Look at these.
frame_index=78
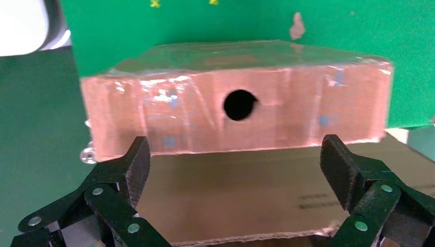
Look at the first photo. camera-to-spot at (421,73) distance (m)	0.391
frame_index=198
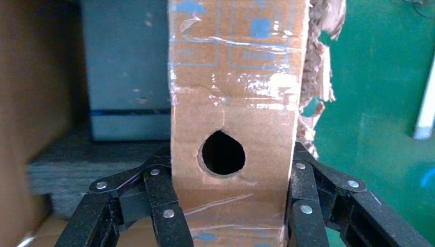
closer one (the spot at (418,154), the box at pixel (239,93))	box at pixel (239,93)
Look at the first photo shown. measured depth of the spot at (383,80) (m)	0.151
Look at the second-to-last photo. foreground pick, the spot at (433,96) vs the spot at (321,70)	spot at (321,70)
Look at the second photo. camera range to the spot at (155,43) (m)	0.371
